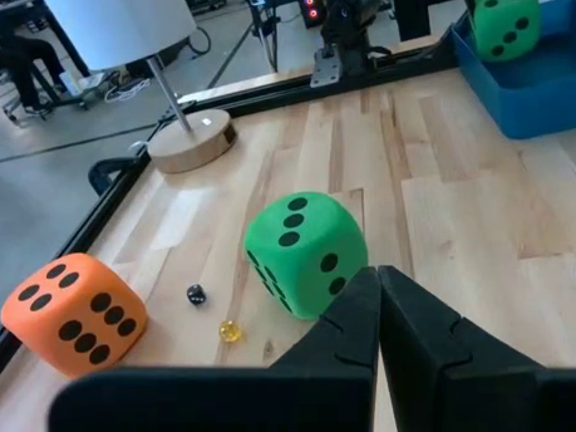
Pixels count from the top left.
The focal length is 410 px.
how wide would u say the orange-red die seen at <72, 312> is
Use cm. I'd estimate 10.5 centimetres.
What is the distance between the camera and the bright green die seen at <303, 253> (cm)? Somewhere near 30.2 centimetres.
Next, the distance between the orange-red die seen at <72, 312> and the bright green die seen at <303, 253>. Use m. It's about 0.195 metres.
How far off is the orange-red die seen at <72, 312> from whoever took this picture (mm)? Looks like 323 millimetres.
